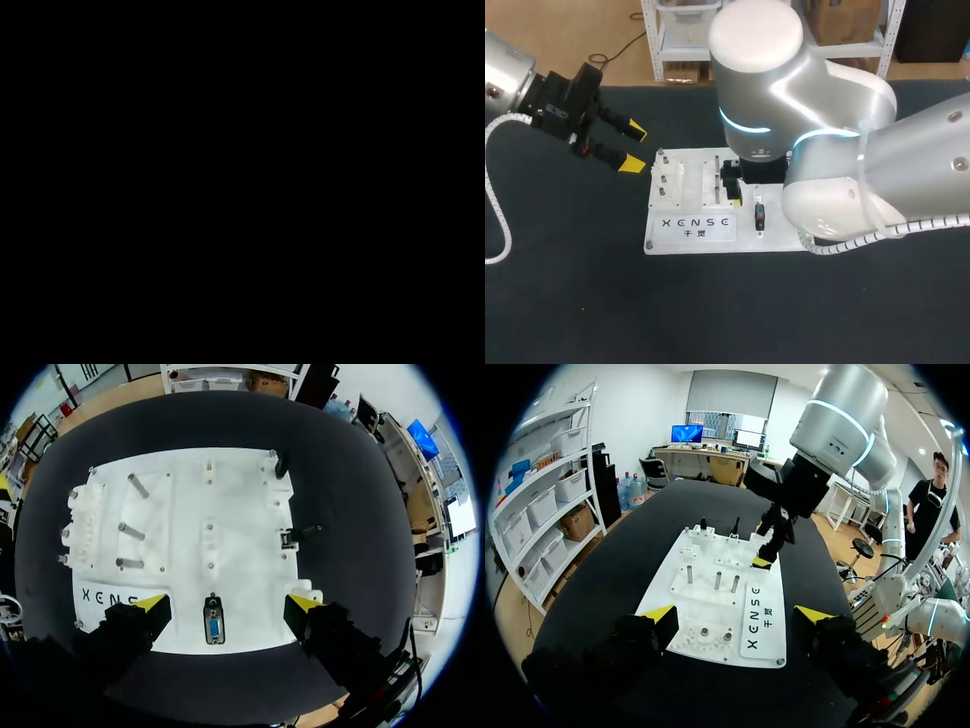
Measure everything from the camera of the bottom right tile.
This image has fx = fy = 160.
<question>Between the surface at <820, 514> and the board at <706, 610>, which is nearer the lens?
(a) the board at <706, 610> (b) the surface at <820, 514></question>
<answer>a</answer>
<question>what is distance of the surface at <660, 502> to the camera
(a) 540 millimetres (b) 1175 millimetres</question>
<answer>a</answer>
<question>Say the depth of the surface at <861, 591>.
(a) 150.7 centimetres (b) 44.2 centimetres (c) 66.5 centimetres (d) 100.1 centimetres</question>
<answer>b</answer>
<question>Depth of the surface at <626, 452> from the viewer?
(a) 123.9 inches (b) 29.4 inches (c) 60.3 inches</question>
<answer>c</answer>
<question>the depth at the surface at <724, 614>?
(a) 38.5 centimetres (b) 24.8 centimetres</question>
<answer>b</answer>
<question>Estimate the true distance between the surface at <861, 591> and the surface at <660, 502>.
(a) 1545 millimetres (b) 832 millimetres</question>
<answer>b</answer>
